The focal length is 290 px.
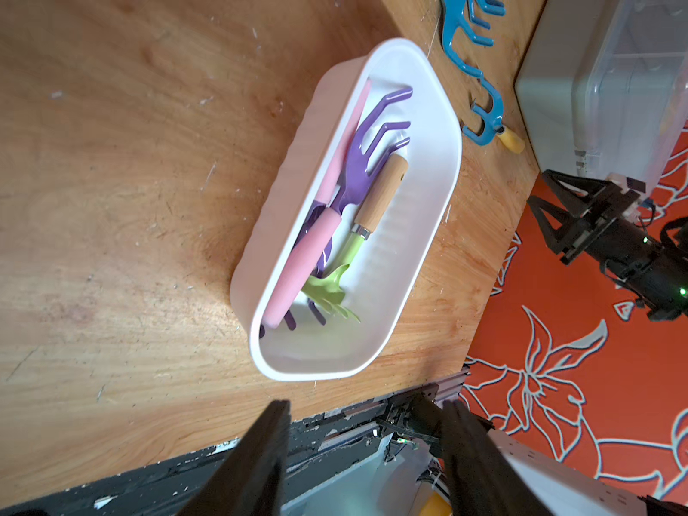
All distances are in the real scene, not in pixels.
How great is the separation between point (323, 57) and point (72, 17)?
0.471ft

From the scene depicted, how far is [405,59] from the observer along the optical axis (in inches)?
7.67

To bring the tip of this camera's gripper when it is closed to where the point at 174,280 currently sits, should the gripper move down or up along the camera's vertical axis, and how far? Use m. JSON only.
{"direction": "up", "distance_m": 0.034}

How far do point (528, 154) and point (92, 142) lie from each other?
2.306 ft

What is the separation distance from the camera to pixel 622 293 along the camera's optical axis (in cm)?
59.9

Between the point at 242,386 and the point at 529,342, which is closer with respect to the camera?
the point at 242,386

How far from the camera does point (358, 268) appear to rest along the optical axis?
32.5 centimetres

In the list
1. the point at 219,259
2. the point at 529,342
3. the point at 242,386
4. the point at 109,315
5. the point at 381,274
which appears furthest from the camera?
the point at 529,342

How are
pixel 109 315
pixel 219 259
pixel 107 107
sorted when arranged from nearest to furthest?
1. pixel 107 107
2. pixel 109 315
3. pixel 219 259

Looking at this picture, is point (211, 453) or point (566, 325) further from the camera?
point (566, 325)

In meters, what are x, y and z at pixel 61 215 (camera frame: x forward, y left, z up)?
(0.158, 0.145, 0.021)

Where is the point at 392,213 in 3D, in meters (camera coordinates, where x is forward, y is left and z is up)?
(0.321, -0.055, 0.048)

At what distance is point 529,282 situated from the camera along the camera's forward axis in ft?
2.396

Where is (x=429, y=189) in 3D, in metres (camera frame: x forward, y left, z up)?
(0.299, -0.092, 0.068)

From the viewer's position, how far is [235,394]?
27.2 centimetres

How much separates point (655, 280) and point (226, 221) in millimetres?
470

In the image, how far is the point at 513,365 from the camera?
73.1 centimetres

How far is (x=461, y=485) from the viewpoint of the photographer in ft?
0.205

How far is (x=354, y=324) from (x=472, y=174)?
30.7 cm

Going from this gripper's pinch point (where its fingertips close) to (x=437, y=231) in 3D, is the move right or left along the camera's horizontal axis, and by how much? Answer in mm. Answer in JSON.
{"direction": "right", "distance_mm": 139}

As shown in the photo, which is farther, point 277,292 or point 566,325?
point 566,325

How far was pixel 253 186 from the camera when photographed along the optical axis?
219mm

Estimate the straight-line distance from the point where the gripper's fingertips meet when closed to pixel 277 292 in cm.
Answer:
14.5

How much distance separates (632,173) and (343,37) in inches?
23.04

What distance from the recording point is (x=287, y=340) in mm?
246

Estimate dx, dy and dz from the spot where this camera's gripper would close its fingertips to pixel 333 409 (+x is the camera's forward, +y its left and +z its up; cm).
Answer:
(29.2, 1.9, -13.9)

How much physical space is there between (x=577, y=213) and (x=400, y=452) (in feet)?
1.776
